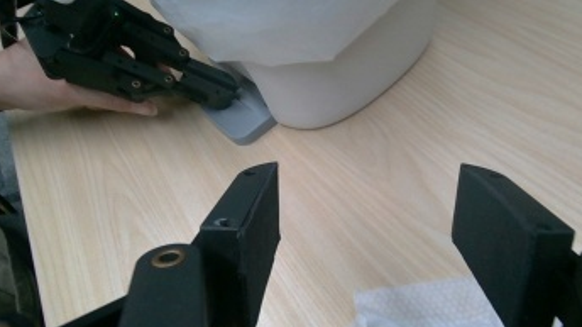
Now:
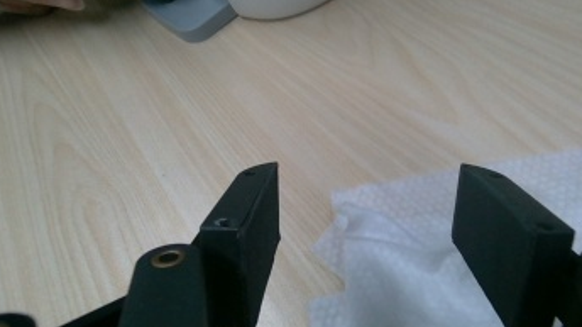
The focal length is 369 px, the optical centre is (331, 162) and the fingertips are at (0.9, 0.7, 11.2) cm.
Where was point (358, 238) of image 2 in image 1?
out of view
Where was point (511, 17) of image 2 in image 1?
[504, 140]
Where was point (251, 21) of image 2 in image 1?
[289, 128]
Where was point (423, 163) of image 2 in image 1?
[428, 271]
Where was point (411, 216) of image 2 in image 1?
[417, 318]
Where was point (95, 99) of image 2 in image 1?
[162, 191]
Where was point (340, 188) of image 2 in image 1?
[361, 289]
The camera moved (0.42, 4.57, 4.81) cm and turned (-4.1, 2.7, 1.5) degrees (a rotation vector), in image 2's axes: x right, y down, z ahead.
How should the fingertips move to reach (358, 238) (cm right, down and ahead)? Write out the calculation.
Match in image 1: out of view, so can't triangulate
Depth ≈ 15.3 cm
Right of the camera = (x − centre x) × depth ÷ focal length = (358 − 331) × 15.3 ÷ 369 = 1.1 cm
Down from the camera = (y − centre y) × depth ÷ focal length = (238 − 162) × 15.3 ÷ 369 = 3.2 cm
Offset = (right, down, depth) − fingertips = (1.1, 3.2, 15.3) − (0.9, 0.7, 11.2) = (0.2, 2.5, 4.1) cm
Would closing now pinch that exact spot? no
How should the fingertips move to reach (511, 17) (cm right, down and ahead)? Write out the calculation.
Match in image 1: (504, 140)
Lens distortion: small
Without the rotation = (504, 140) rotated by (4.1, -2.7, -1.5) degrees = (483, 110)
Disparity in y = 110 − 17 = 93 px
Pixels from centre = 110 − 162 = -52 px
Depth = (focal length × move down − pixels from centre × move ahead) ÷ disparity = (369 × 4.57 − (-52) × 4.81) ÷ 93 = (1686.33 − (-250.12)) ÷ 93 = 1936.45 ÷ 93 = 20.8 cm
Right of the camera = (x − centre x) × depth ÷ focal length = (511 − 331) × 20.8 ÷ 369 = 10.1 cm
Down from the camera = (y − centre y) × depth ÷ focal length = (17 − 162) × 20.8 ÷ 369 = -8.2 cm
Offset = (right, down, depth) − fingertips = (10.1, -8.2, 20.8) − (0.9, 0.7, 11.2) = (9.2, -8.9, 9.6) cm
Would closing now pinch that exact spot? no
